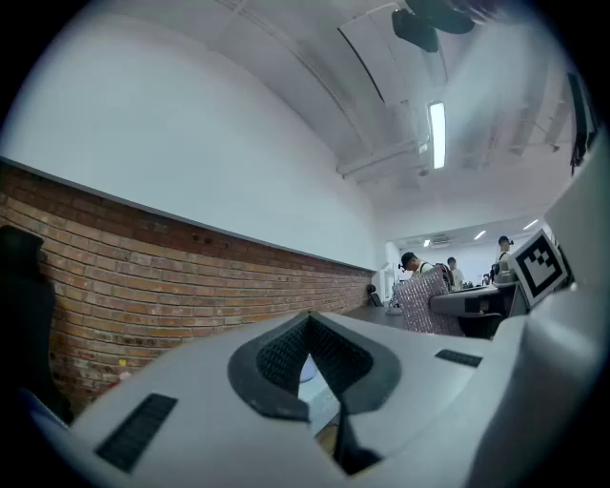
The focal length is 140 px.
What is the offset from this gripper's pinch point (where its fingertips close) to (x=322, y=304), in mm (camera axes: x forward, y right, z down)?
(1371, 180, 617)

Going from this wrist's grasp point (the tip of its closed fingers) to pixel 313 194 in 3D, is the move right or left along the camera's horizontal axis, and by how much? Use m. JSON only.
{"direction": "right", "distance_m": 0.069}

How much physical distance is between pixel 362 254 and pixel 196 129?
2.453 meters

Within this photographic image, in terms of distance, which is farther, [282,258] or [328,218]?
[328,218]

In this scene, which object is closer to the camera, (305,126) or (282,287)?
(282,287)

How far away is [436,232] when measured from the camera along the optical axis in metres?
2.448

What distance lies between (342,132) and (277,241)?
6.011 feet

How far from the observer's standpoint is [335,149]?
1.959 metres

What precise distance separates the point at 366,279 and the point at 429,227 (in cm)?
182.9

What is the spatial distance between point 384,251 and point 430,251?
323.7 cm

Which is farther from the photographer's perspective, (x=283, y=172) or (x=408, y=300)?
(x=283, y=172)

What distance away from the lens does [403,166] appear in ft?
6.584

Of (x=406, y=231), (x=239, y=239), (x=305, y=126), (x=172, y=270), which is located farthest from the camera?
(x=406, y=231)

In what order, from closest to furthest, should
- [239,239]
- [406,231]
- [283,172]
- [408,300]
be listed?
[408,300] < [239,239] < [283,172] < [406,231]

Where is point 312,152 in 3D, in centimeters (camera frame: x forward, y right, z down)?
(150.2, 7.9, -105.1)

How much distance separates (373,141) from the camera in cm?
183.6

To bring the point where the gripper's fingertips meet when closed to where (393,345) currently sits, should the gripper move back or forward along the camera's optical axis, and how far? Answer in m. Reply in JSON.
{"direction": "back", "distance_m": 0.056}

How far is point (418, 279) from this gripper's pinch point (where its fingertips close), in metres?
0.196

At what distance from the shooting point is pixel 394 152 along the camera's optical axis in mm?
1516

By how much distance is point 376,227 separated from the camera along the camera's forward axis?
3.248m

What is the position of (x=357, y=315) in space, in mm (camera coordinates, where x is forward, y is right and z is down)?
(1672, 675, 942)

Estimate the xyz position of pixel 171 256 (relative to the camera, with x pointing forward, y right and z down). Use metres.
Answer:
(0.572, -0.680, 0.072)

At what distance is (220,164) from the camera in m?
0.695

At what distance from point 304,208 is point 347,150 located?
151.1cm

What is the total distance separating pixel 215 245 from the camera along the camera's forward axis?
0.770m

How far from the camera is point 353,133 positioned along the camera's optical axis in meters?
1.696

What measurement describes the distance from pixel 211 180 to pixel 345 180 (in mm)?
2019
